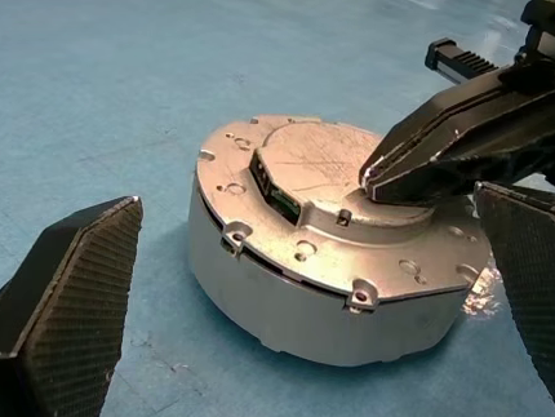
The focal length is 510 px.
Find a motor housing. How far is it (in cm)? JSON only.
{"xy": [319, 310], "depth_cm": 12.6}
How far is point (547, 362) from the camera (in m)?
0.080
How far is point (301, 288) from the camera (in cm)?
12.5
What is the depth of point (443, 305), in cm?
13.4
